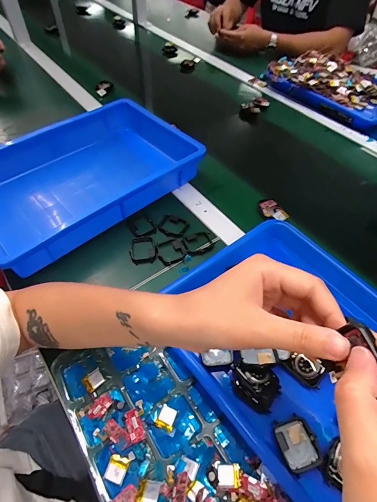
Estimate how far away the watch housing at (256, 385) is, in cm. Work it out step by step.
Edges: (257, 365), (257, 412)
True size ≈ 5.0 cm
Size in the image = 412 − 365 = 47 px
Focal length ≈ 300 px
Depth = focal length × true size / size in the image = 300 × 5.0 / 47 = 31.9 cm
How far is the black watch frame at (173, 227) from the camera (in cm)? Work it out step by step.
Edges: (161, 218), (185, 233)
True size ≈ 4.5 cm
Size in the image = √((185 − 161)² + (233 − 218)²) = 28 px
Depth = focal length × true size / size in the image = 300 × 4.5 / 28 = 48.2 cm
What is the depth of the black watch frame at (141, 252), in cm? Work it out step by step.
Edges: (143, 236), (143, 264)
True size ≈ 4.2 cm
Size in the image = 264 − 236 = 28 px
Depth = focal length × true size / size in the image = 300 × 4.2 / 28 = 45.0 cm
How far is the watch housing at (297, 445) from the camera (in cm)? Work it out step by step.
Edges: (287, 421), (308, 470)
True size ≈ 5.3 cm
Size in the image = √((308 − 287)² + (470 − 421)²) = 53 px
Depth = focal length × true size / size in the image = 300 × 5.3 / 53 = 30.0 cm
